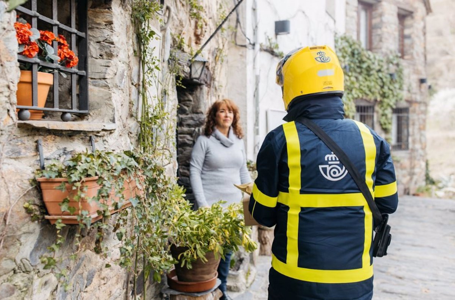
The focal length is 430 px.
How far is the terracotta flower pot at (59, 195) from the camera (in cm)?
173.6
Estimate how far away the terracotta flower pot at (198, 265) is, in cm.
297.9
